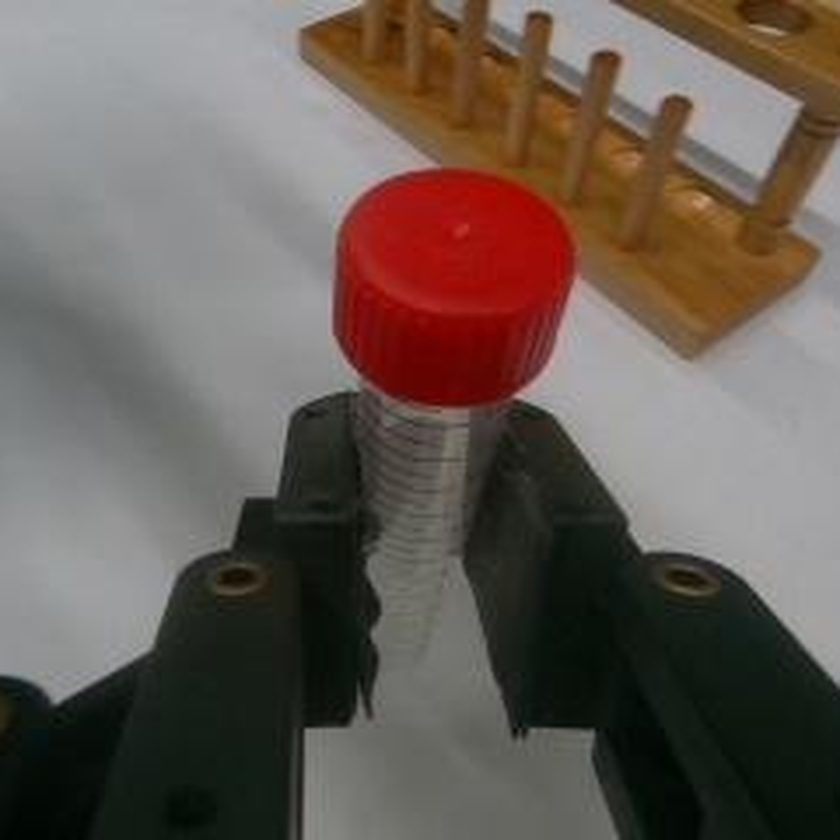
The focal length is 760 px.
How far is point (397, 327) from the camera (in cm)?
5.2
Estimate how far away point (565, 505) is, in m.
0.076
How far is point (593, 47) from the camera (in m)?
0.382
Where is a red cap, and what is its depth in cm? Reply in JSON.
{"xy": [453, 243], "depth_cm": 5.4}
